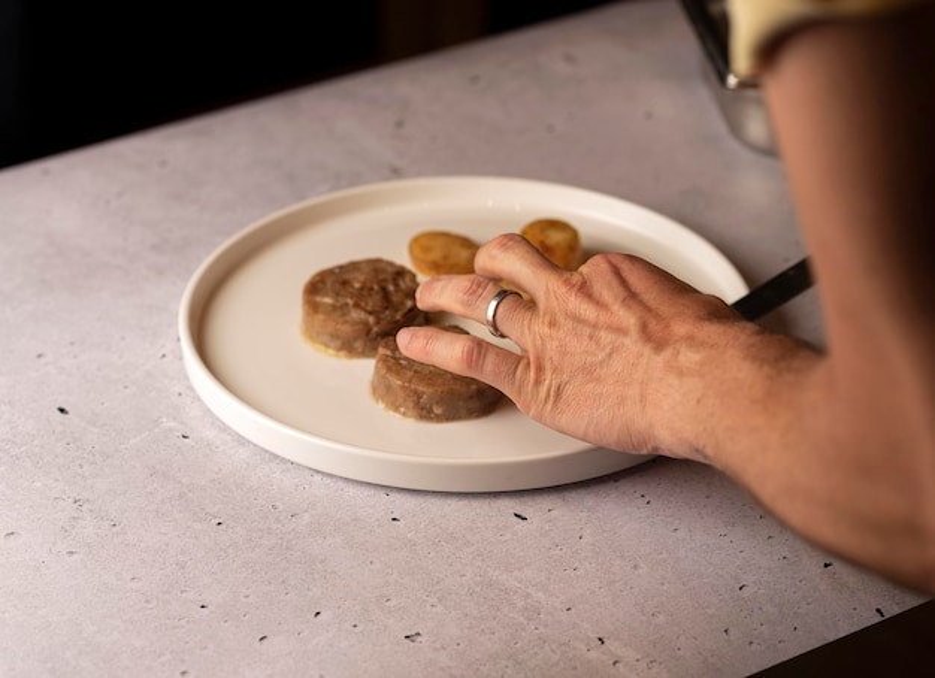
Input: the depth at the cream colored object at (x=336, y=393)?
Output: Roughly 35.6 inches from the viewpoint.
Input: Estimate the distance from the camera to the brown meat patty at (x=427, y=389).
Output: About 34.3 inches from the camera.
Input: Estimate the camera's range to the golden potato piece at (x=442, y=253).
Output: Maybe 38.8 inches.
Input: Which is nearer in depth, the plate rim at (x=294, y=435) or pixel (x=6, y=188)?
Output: The plate rim at (x=294, y=435), by the look of it.
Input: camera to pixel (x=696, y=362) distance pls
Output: Roughly 30.7 inches.
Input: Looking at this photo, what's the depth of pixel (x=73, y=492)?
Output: Looks like 33.7 inches.
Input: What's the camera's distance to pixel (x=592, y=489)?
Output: 33.9 inches.
